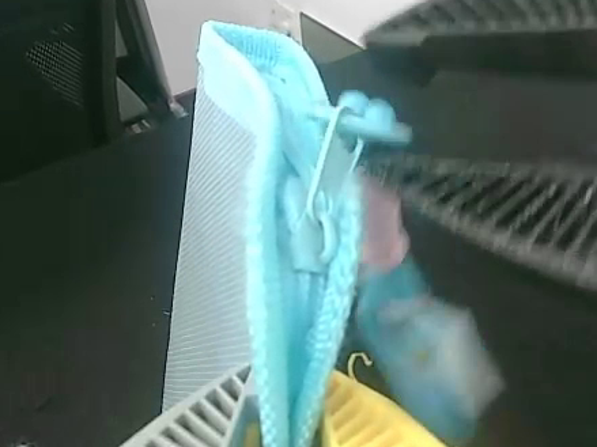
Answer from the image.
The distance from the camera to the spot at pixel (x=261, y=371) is 0.11 meters.
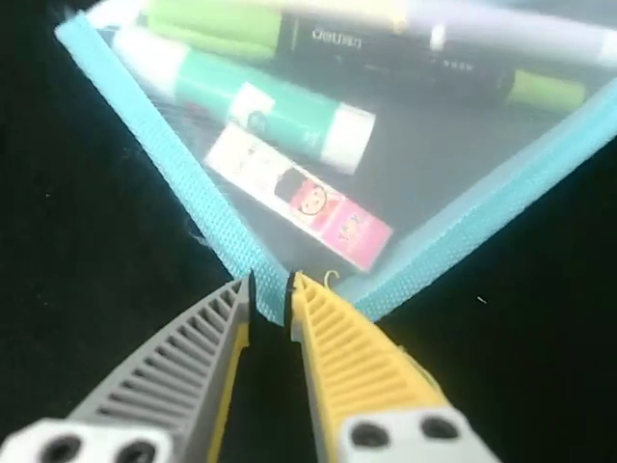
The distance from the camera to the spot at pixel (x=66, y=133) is 0.20 meters.
